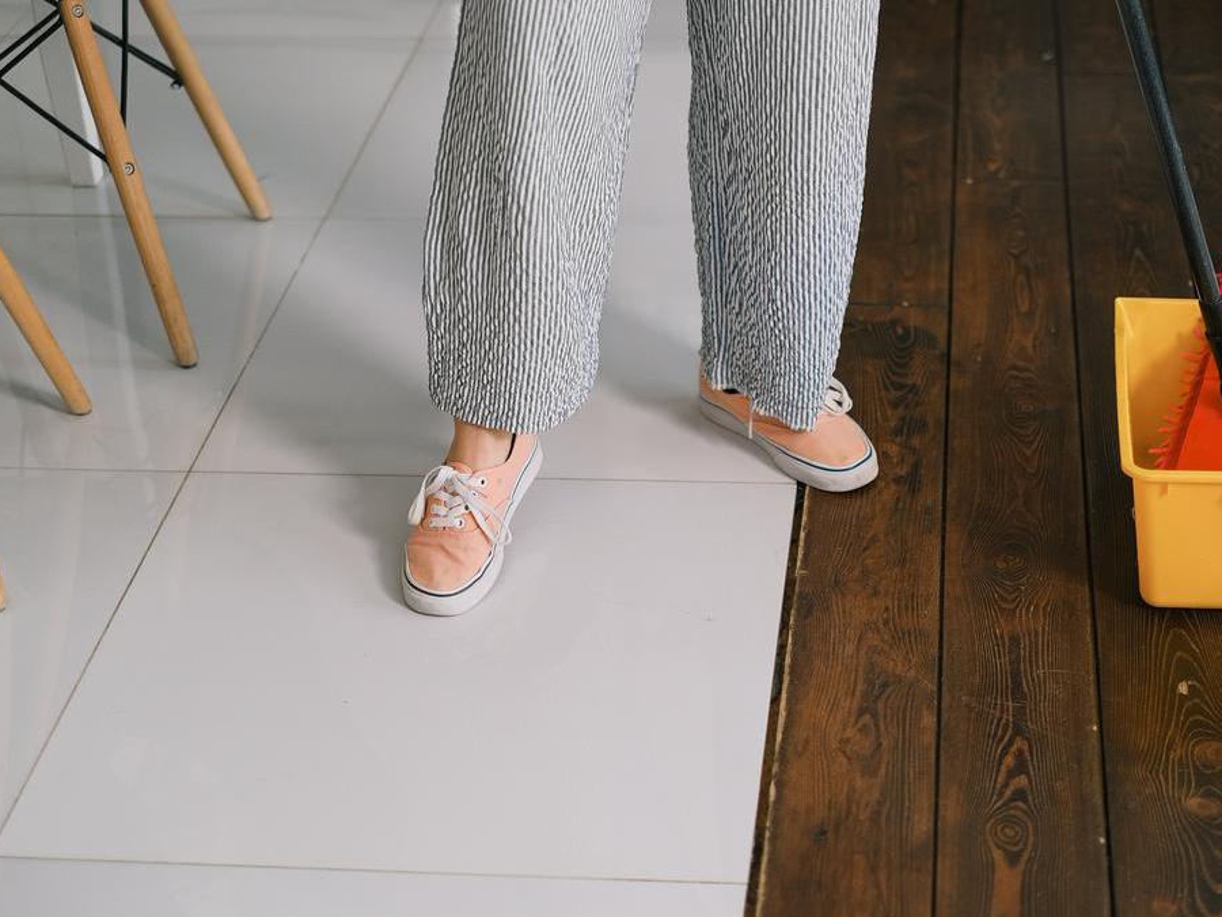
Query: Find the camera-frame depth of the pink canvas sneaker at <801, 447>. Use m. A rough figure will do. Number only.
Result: 3.0
